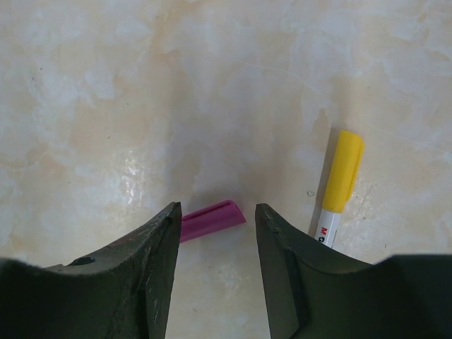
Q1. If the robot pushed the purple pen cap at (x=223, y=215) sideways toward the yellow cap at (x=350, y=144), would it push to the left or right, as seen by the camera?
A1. right

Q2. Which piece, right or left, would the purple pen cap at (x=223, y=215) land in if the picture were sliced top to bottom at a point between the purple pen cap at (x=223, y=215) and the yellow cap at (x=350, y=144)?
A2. left

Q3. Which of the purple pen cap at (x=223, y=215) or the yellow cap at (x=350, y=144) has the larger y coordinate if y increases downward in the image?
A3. the purple pen cap

